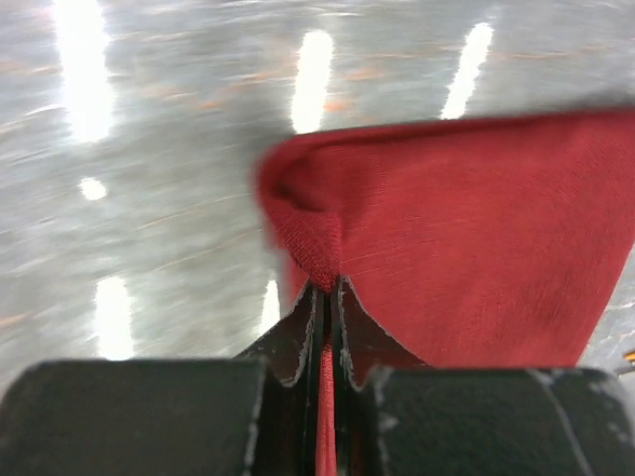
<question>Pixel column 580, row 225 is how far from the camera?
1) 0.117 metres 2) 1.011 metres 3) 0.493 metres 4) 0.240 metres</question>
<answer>4) 0.240 metres</answer>
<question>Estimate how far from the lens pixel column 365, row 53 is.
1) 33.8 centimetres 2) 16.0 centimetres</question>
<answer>2) 16.0 centimetres</answer>
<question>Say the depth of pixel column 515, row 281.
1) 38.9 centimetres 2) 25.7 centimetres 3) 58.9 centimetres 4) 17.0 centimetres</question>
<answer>2) 25.7 centimetres</answer>
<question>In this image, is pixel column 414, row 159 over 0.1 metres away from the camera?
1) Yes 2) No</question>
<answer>1) Yes</answer>
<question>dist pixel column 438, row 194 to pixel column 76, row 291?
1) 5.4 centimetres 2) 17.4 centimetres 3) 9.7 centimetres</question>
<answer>2) 17.4 centimetres</answer>
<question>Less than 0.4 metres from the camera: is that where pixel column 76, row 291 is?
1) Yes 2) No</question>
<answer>1) Yes</answer>
